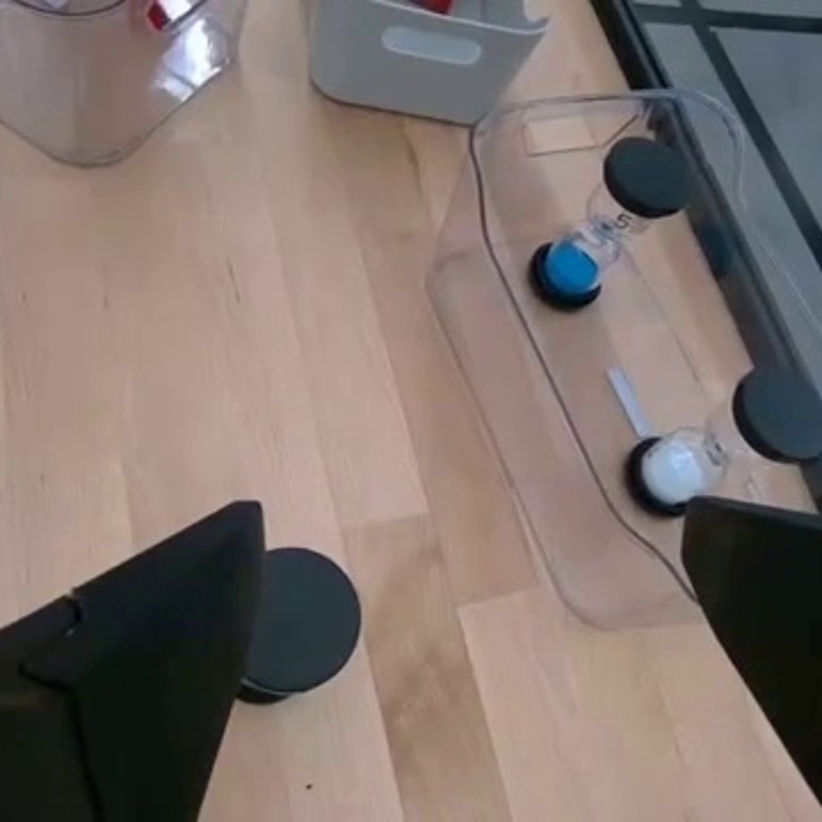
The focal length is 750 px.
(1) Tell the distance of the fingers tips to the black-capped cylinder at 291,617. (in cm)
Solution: My estimate: 14.9 centimeters.
